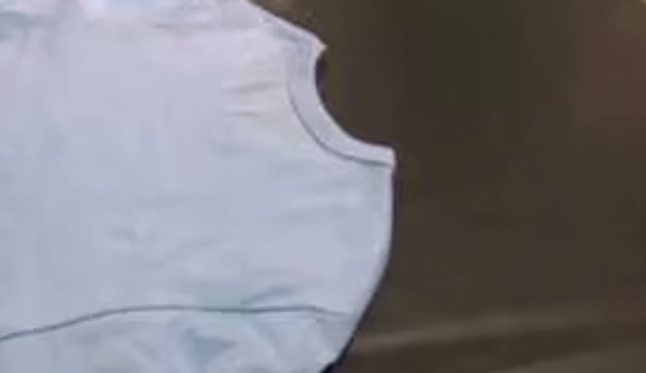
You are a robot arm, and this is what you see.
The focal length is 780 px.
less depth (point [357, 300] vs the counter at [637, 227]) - Point [357, 300]
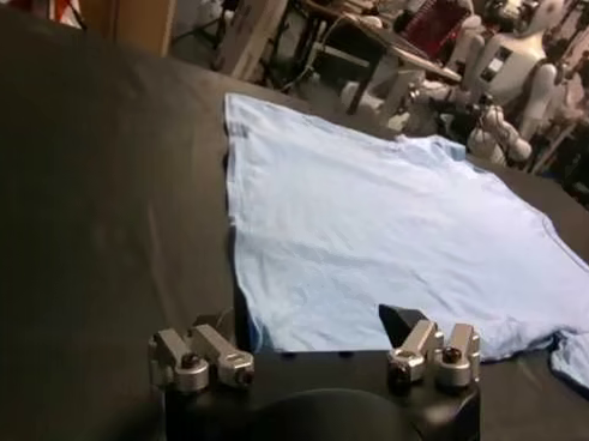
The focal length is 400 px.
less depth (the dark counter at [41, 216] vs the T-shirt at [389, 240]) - The dark counter
